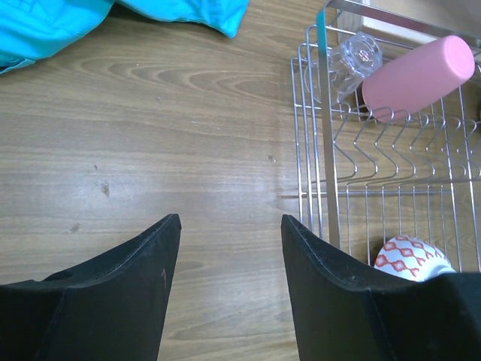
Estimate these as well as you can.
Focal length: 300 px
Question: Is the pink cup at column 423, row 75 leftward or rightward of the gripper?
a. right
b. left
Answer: a

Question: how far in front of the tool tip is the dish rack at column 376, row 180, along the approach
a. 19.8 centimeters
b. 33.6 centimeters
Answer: a

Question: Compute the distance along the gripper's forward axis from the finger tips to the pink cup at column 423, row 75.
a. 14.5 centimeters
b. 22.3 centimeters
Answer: b

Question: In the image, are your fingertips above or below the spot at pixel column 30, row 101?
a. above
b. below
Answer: b

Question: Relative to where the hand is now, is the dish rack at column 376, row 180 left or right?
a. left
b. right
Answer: b

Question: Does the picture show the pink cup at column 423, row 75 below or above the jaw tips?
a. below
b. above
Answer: b

